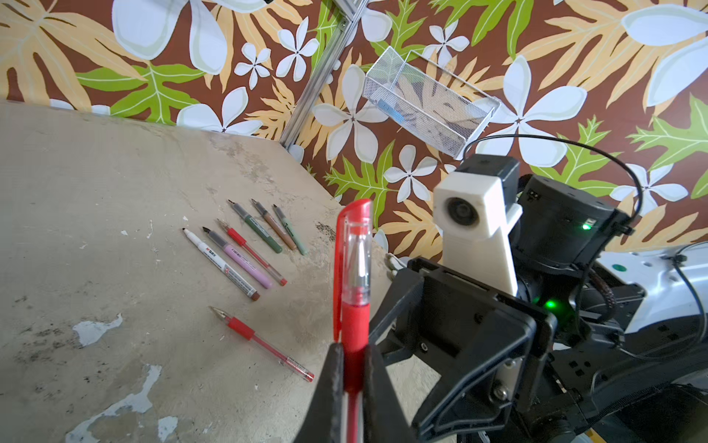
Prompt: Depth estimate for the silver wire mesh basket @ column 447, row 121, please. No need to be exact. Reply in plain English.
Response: In camera coordinates, the silver wire mesh basket @ column 447, row 121 has a depth of 618 millimetres.

